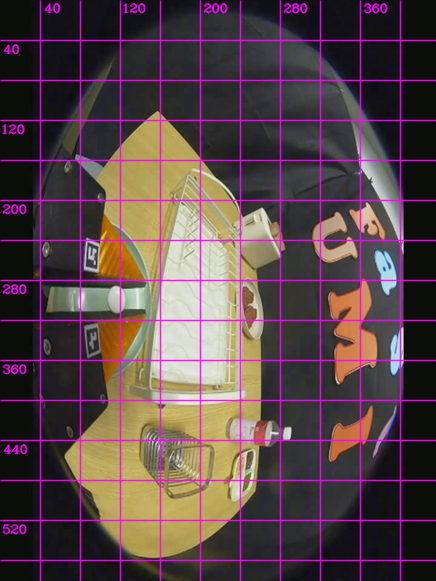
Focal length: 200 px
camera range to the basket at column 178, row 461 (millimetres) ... 232
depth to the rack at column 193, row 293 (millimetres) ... 399
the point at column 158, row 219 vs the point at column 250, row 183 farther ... point at column 250, row 183
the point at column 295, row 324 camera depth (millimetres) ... 680
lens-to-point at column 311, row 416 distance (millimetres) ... 495
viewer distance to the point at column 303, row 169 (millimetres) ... 848
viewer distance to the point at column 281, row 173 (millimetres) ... 908
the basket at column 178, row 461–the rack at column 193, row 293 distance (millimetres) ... 326
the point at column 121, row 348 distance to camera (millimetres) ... 101
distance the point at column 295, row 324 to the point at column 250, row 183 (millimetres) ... 787
